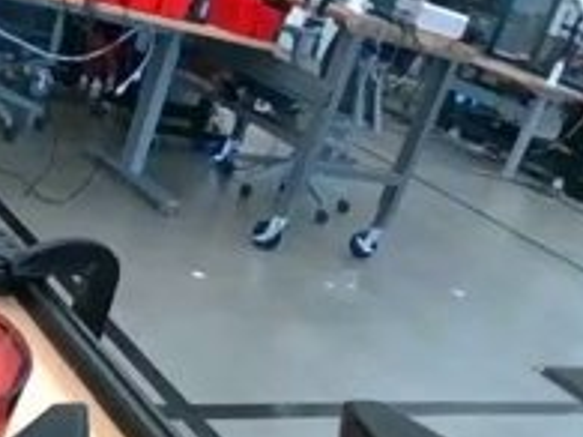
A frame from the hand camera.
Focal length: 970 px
depth reading for the point at (231, 64): 4.13 meters
closer: the point at (312, 199) or the point at (180, 339): the point at (180, 339)
camera-to-point at (130, 208) distance: 3.74 meters
viewer distance to the point at (572, 417): 3.35 meters
camera depth of the point at (234, 40): 3.78 meters
the point at (88, 300) range from camera: 0.74 meters
distance the point at (572, 417) to the point at (180, 339): 1.39 meters
